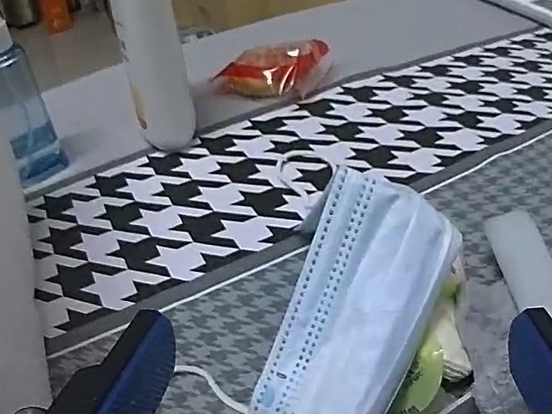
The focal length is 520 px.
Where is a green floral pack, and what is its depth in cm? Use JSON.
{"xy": [424, 371], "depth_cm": 16.4}
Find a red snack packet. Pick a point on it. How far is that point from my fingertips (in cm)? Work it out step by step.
Where the fingertips would meet: pixel (339, 310), depth ≈ 13.1 cm
Red snack packet: pixel (273, 70), depth ≈ 35.4 cm
Ahead = object depth - fingertip depth = 35.4 - 13.1 = 22.3 cm
Right of the fingertips ≈ -4.7 cm
Down from the fingertips ≈ -10.8 cm
Straight-line distance = sqrt(ahead^2 + right^2 + down^2) = sqrt(22.3^2 + (-4.7)^2 + (-10.8)^2) = 25.2 cm
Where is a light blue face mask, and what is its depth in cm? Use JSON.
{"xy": [360, 312], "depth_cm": 16.3}
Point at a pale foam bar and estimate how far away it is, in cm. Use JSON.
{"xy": [529, 263], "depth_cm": 20.0}
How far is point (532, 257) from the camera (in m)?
0.20
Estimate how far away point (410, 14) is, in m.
0.50
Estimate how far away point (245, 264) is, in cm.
23.6
